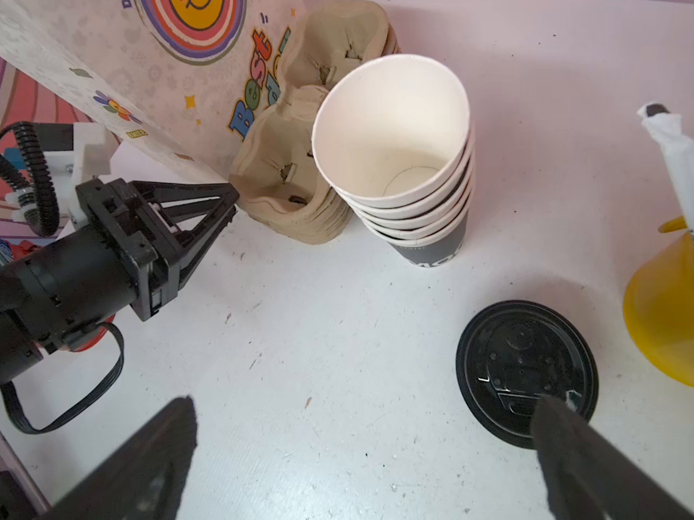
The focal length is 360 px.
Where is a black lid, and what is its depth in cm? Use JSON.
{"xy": [522, 353], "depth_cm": 27.2}
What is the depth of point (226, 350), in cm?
37.8
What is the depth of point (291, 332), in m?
0.364
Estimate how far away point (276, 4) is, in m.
0.382
